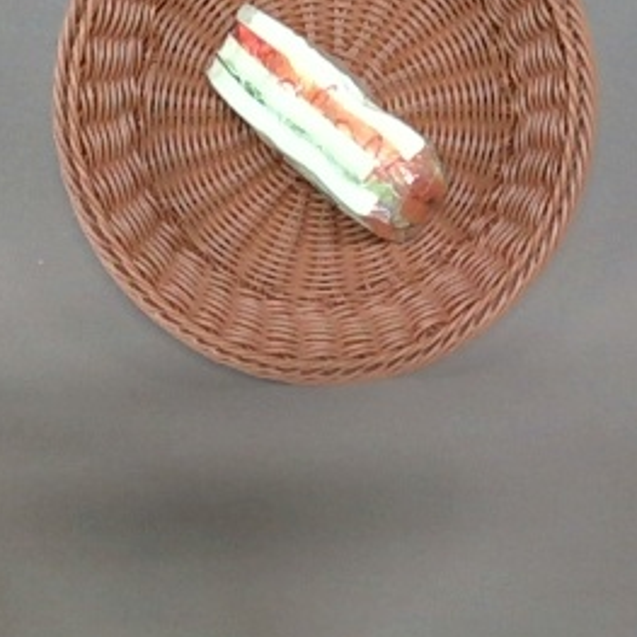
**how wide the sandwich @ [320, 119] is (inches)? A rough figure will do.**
Something like 2 in.

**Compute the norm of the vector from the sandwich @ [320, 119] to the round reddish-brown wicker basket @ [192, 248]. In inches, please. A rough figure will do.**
They're about 5 in apart.

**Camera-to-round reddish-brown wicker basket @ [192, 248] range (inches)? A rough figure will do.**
It's about 22 in away.

